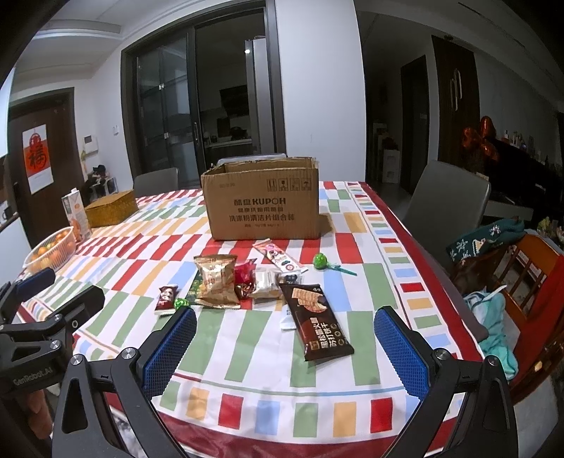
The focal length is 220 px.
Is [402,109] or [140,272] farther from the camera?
[402,109]

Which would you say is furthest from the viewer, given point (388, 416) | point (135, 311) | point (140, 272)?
point (140, 272)

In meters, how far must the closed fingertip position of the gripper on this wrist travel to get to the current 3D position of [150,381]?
0.09

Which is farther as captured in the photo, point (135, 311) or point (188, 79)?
point (188, 79)

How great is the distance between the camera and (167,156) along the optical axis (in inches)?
68.19

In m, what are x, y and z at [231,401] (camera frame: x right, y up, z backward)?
(-0.055, -0.162, -0.175)

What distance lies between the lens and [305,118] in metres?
1.37

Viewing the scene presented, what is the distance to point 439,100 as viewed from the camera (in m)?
1.57

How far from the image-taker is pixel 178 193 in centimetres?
89.9

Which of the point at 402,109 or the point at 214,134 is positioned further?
the point at 214,134

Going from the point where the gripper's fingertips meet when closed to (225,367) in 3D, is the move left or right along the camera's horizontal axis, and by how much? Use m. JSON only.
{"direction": "left", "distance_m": 0.069}

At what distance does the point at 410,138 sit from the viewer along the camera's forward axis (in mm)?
2700

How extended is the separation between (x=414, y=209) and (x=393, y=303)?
718 mm

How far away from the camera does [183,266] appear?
1.307 ft

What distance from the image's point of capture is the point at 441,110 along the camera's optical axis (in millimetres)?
1631

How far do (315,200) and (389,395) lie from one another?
0.34 metres

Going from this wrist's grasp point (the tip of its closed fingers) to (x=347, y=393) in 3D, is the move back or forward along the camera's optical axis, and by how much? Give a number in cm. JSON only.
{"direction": "forward", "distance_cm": 4.5}

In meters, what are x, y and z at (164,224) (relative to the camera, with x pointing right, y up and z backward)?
(-0.371, 0.058, -0.596)

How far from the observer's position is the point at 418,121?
2.28 metres

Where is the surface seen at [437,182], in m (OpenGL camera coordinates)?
(0.613, 0.242, -0.692)

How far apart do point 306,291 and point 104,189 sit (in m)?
2.38

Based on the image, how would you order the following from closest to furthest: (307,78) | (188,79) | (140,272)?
1. (140,272)
2. (307,78)
3. (188,79)

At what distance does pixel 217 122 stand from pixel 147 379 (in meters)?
4.17

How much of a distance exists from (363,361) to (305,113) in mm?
1553

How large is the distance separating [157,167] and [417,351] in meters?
2.32

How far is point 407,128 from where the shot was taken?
2680 mm

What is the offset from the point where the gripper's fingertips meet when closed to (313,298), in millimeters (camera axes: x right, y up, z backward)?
(35, -36, -145)
